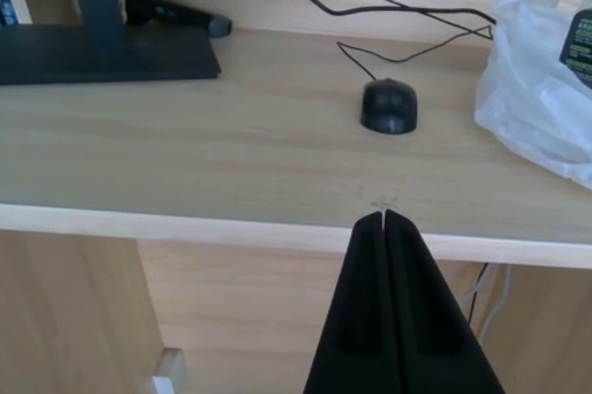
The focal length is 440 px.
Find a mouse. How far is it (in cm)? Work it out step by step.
Location: (389, 105)
Edges: (362, 106), (416, 106)
Apparent size = 416 - 362 = 54 px
Physical size ≈ 5.1 cm
Depth = focal length * physical size / apparent size = 440 * 5.1 / 54 = 41.6 cm
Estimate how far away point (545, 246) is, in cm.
28.3
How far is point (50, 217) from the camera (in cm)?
27.7
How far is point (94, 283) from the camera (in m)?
0.763
